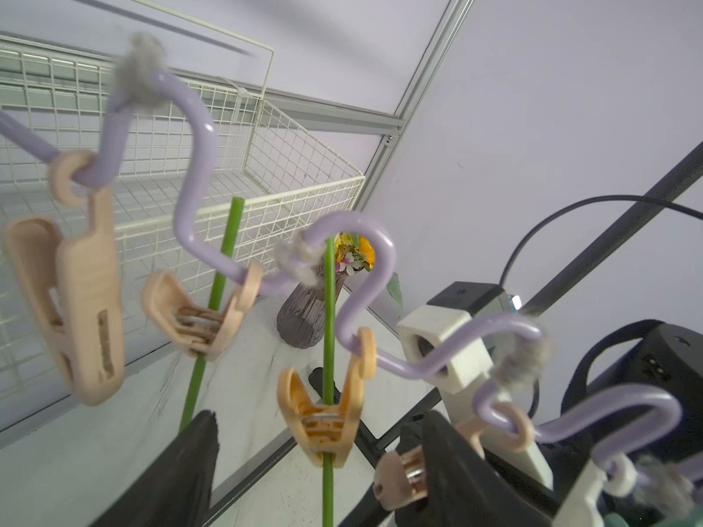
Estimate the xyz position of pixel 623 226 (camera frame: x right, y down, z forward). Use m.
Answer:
(0.225, -0.029, 0.271)

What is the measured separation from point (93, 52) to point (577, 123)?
67.4 centimetres

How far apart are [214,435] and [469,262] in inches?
26.90

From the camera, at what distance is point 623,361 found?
17.7 cm

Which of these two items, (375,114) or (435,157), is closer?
(375,114)

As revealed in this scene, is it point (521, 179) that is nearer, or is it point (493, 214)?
point (521, 179)

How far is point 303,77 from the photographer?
14.73 inches

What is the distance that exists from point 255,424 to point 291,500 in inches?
4.27

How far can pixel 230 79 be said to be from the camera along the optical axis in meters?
0.29

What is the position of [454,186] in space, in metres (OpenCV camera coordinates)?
(0.220, -0.156, 0.667)

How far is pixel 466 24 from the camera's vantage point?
57.7 centimetres

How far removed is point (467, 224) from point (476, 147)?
0.490 feet

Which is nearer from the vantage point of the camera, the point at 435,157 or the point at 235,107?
the point at 235,107

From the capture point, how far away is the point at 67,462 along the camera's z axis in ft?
1.04

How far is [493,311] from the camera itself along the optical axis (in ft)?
0.45

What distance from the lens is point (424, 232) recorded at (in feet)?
2.39

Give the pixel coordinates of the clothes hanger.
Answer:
[202, 132]

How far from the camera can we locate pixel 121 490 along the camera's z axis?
32.5cm
